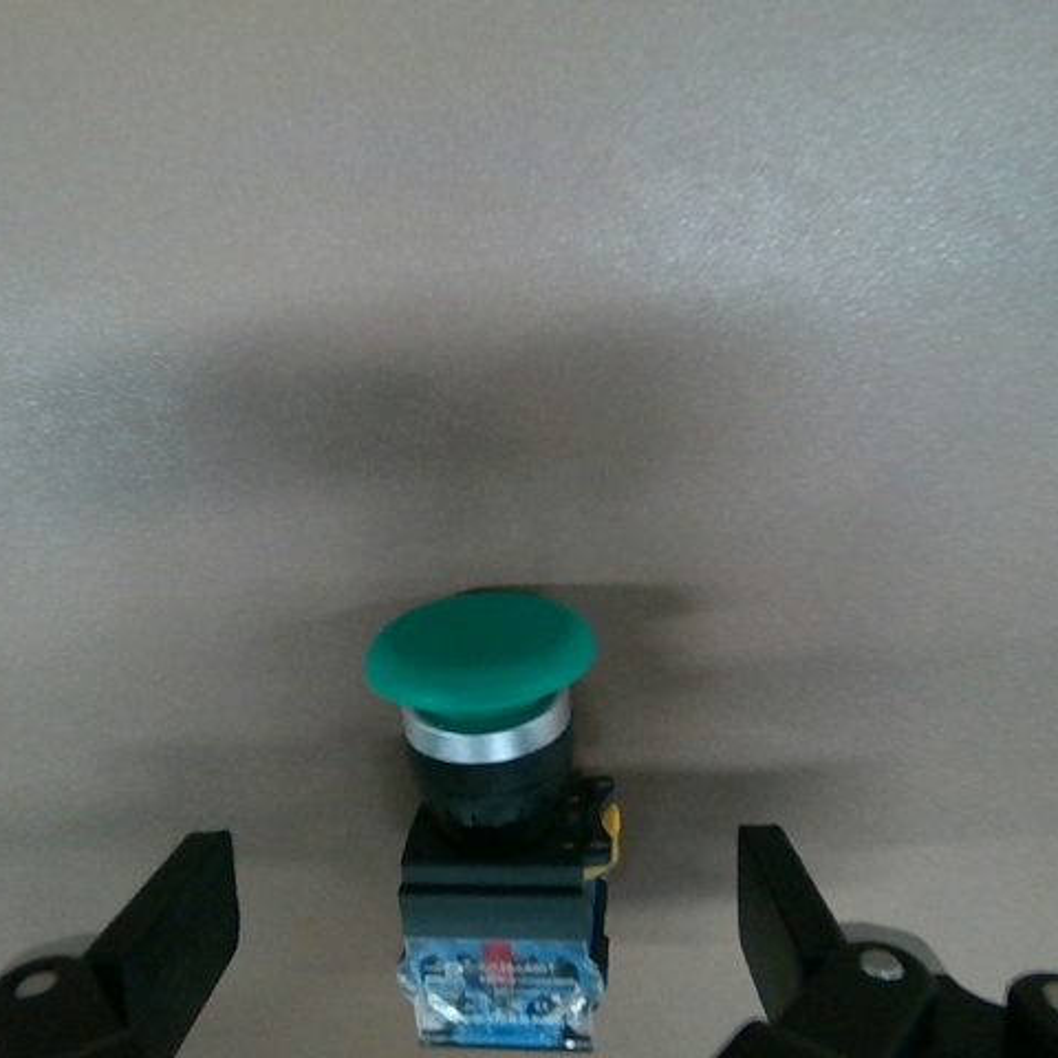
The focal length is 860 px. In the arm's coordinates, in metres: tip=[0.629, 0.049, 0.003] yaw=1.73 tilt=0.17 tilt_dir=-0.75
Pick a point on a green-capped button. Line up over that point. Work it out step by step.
Green-capped button: at (472, 660)
Where the gripper would land: (486, 842)
Gap right in the image ≈ 0.002 m
Gap up in the image ≈ 0.042 m
Image right, in the arm's axes = (cos(yaw), sin(yaw)) = (cos(1.73), sin(1.73)) = (-0.159, 0.987)
Image up, in the arm's axes = (-sin(yaw), cos(yaw)) = (-0.987, -0.159)
Move = gap right · image right + gap up · image up = 0.002 · (-0.159, 0.987) + 0.042 · (-0.987, -0.159) = (-0.042, -0.005) m
New position = tip + move = (0.629, 0.049) + (-0.042, -0.005) = (0.587, 0.044) m
Length of the move = √((-0.042)² + (-0.005)²) = 0.042 m
Already lined up (within 0.02 m)? 0.042 ≥ 0.02, so no
